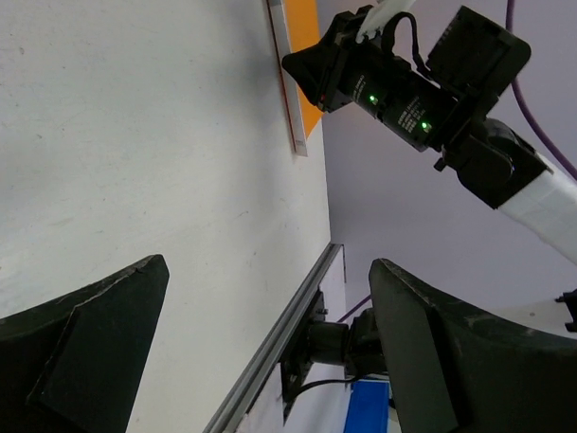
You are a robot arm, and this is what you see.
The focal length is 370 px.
### From the camera's point of view, which is nearer: pixel column 502, row 55 or the desk near column 126, row 135?
In the comparison between pixel column 502, row 55 and the desk near column 126, row 135, the closer to the camera is the desk near column 126, row 135.

### the folder near column 304, row 30 further from lens than pixel column 523, row 57
True or false?
true

### Tell me the distance between the camera and pixel column 219, row 35. [millimetres]
Pixel column 219, row 35 is at a depth of 338 millimetres.

